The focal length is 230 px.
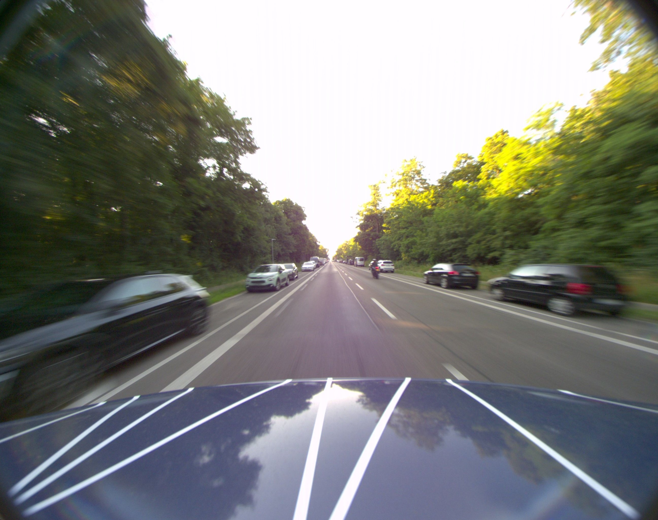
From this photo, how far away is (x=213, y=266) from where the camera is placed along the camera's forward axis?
20656 mm

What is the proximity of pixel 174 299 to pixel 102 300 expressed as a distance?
1.11m

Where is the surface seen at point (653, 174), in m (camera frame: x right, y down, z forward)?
(13.20, -3.59, 9.43)

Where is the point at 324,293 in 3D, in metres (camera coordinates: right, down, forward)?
(-0.30, 1.56, 11.87)

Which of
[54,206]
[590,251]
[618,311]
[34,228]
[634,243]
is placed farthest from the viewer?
[590,251]

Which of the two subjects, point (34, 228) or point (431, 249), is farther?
point (431, 249)

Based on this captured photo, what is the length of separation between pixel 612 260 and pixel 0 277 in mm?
22758

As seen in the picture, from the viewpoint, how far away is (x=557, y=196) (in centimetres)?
1496

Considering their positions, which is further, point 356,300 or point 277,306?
point 356,300

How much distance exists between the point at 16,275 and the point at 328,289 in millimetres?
11585

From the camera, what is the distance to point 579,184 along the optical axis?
1198 cm

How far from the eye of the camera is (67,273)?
26.8 feet

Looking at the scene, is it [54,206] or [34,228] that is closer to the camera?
[54,206]

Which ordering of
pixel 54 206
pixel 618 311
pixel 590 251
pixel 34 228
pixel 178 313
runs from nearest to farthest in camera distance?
1. pixel 178 313
2. pixel 54 206
3. pixel 618 311
4. pixel 34 228
5. pixel 590 251

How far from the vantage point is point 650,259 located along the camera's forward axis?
969cm

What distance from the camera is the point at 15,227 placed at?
22.1ft

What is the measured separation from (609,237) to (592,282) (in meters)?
8.81

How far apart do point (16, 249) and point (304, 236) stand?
185 feet

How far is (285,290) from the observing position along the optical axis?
13694 millimetres

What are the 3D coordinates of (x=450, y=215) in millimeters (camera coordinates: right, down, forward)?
(12959, -4997, 24791)

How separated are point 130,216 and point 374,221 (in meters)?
56.0

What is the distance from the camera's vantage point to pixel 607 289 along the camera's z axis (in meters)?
5.92

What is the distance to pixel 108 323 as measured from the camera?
3.12 m
